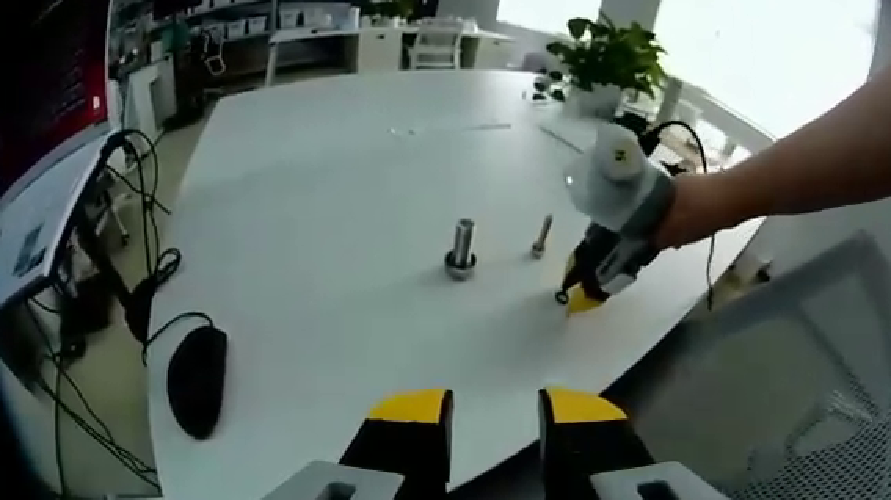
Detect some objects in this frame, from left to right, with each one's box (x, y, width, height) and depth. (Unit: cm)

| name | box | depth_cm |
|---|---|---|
| white storage bin | [248, 16, 19, 18] | 338.9 |
| white storage bin | [279, 9, 22, 19] | 362.3 |
| white chair | [408, 19, 55, 50] | 287.8 |
| green potted plant | [533, 13, 134, 105] | 92.9 |

